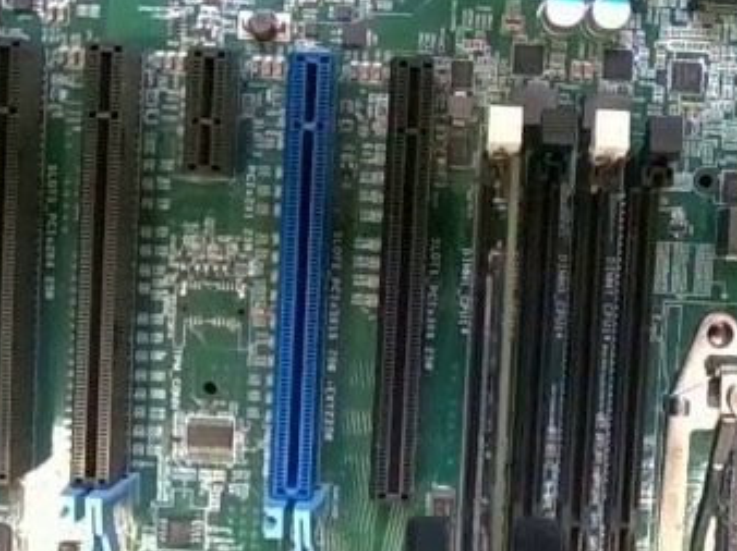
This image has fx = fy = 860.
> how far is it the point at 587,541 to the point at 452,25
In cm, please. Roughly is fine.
~11 cm
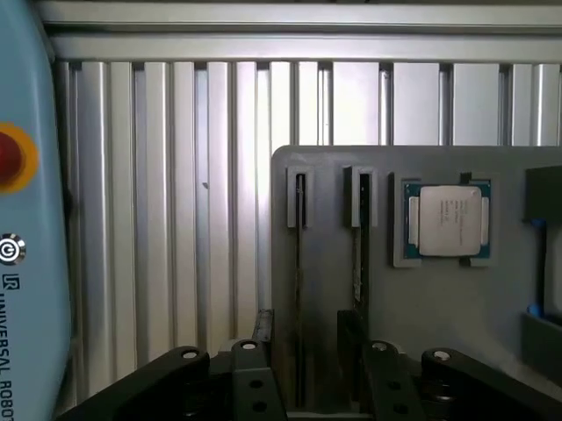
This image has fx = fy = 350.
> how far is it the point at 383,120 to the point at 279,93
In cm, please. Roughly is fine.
~7 cm
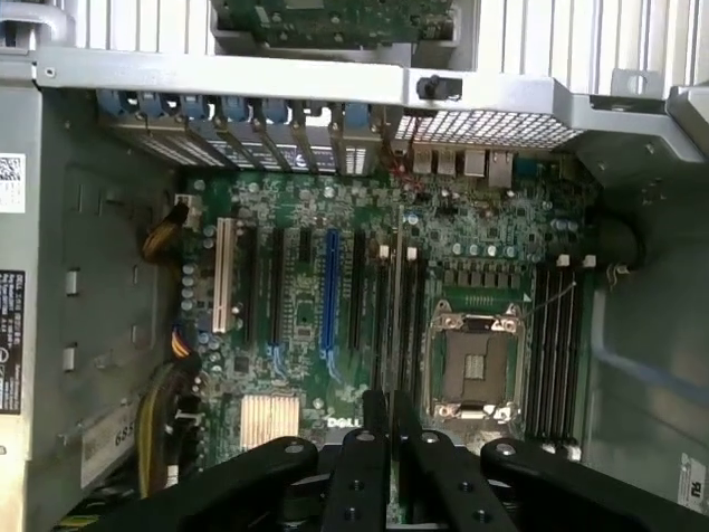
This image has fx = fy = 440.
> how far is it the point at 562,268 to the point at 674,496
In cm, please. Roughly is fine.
~16 cm
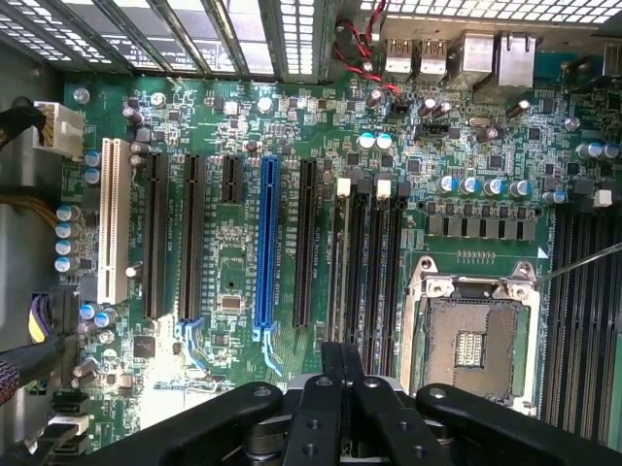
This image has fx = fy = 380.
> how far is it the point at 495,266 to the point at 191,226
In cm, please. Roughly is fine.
~17 cm
